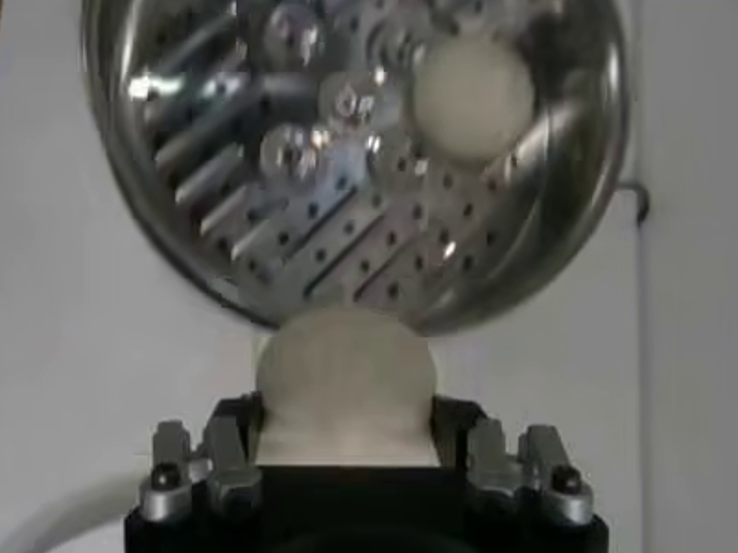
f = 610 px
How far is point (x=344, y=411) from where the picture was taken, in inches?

8.1 inches

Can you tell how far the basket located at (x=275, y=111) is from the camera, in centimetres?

35.8 centimetres

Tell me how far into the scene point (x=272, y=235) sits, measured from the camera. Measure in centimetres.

35.1 centimetres

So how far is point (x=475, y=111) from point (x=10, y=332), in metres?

0.367 metres

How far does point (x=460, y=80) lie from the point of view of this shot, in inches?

14.3 inches

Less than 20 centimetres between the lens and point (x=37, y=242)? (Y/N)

N

